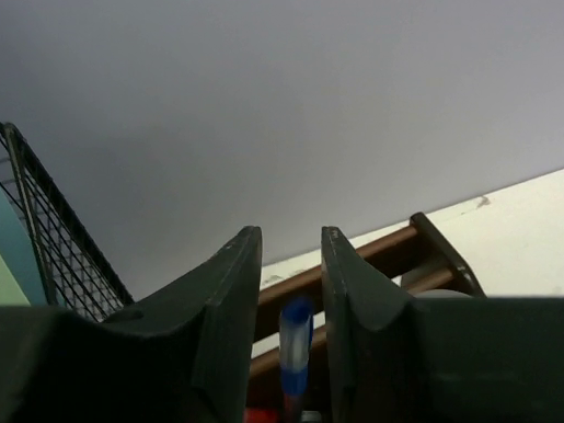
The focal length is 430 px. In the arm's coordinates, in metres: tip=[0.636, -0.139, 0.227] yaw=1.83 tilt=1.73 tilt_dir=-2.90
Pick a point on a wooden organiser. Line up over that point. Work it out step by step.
Wooden organiser: at (416, 253)
Where the gripper would land: (314, 383)
Offset right in the image ≈ 0.064 m
Offset up in the image ≈ 0.065 m
Image right, in the arm's axes = (cos(yaw), sin(yaw)) = (cos(1.83), sin(1.83)) = (-0.256, 0.967)
Image up, in the arm's axes = (-sin(yaw), cos(yaw)) = (-0.967, -0.256)
Move = offset right × image right + offset up × image up = 0.064 × (-0.256, 0.967) + 0.065 × (-0.967, -0.256) = (-0.079, 0.045) m
New position = tip + move = (0.636, -0.139) + (-0.079, 0.045) = (0.557, -0.094) m
Distance to move = √((-0.079)² + 0.045²) = 0.091 m
Lined up to begin with (within 0.02 m)? 0.091 ≥ 0.02, so no
